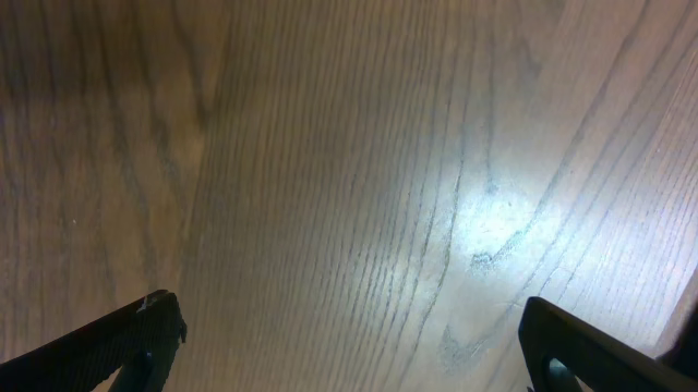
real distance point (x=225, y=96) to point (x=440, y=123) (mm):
123
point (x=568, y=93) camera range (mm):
217
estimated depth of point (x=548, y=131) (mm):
222
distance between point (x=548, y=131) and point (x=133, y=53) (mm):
242
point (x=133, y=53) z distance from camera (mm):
179
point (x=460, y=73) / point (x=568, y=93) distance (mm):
73
